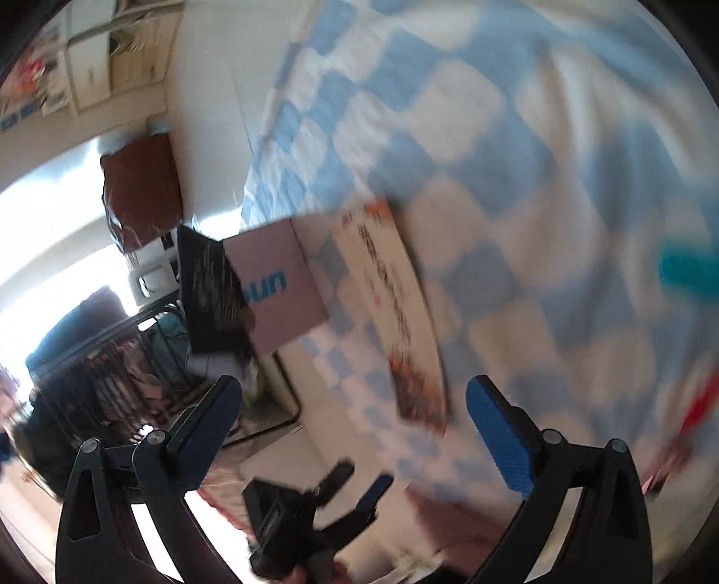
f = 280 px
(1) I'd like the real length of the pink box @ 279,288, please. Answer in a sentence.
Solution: I'd put the pink box @ 279,288 at 14.9 cm.
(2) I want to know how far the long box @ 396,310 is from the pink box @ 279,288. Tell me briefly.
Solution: Roughly 15.2 cm.
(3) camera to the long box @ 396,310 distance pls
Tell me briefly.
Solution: About 26.8 cm.
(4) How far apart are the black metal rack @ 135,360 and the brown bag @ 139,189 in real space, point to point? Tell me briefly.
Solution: roughly 67.6 cm
